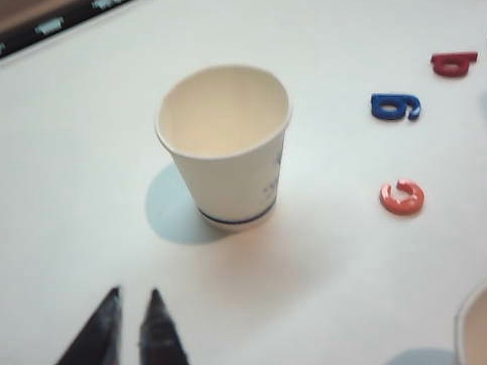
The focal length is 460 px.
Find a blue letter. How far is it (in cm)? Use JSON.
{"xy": [394, 106], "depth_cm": 33.0}
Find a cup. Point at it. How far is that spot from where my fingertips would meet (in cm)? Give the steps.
Where the fingertips would meet: pixel (133, 307), depth ≈ 9.5 cm
Cup: pixel (225, 143), depth ≈ 29.4 cm
Ahead = object depth − fingertip depth = 29.4 − 9.5 = 19.9 cm
Right of the fingertips ≈ 4.0 cm
Down from the fingertips ≈ -2.5 cm
Distance = √(ahead² + right² + down²) = √(19.9² + 4.0² + (-2.5)²) = 20.5 cm
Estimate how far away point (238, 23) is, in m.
0.445
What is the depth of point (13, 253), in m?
0.305
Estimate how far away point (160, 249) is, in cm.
28.5
